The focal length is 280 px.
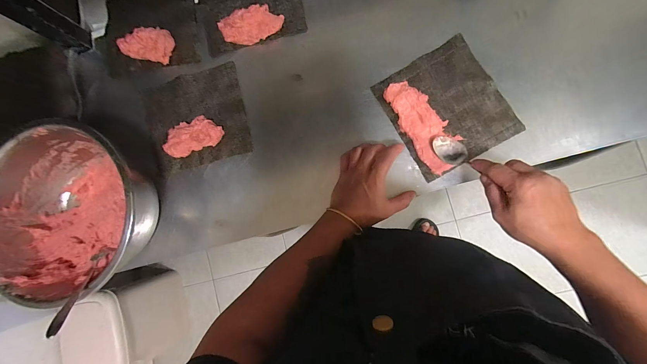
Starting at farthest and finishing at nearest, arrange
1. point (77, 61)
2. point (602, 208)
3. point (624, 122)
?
1. point (602, 208)
2. point (77, 61)
3. point (624, 122)

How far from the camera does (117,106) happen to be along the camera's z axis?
0.579 meters

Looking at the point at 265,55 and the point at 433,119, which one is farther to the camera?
the point at 265,55

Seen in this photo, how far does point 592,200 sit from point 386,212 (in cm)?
125.7

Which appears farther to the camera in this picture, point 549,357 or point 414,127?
point 414,127

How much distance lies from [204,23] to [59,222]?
48.6 centimetres

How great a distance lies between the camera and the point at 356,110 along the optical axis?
51.0 centimetres

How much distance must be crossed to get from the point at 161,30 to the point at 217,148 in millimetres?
261

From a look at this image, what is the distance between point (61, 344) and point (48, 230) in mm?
685

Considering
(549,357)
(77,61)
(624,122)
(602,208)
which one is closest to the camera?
(549,357)

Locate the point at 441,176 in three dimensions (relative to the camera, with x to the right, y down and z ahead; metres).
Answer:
(0.205, -0.009, 0.478)

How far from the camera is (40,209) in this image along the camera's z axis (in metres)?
0.533

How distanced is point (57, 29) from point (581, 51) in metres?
0.934

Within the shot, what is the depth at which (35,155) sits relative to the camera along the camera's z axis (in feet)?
1.624

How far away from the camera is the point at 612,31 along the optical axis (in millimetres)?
465

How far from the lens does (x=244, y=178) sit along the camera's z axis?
53.8cm

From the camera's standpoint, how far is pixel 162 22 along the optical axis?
566 mm

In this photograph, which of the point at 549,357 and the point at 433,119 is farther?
the point at 433,119

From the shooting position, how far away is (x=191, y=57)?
553mm

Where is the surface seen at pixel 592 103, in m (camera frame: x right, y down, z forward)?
(0.453, -0.132, 0.466)

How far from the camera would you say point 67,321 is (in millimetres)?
898

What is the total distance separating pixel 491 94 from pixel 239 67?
0.463 metres

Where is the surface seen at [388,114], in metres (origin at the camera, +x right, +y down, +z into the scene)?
(0.118, -0.122, 0.501)
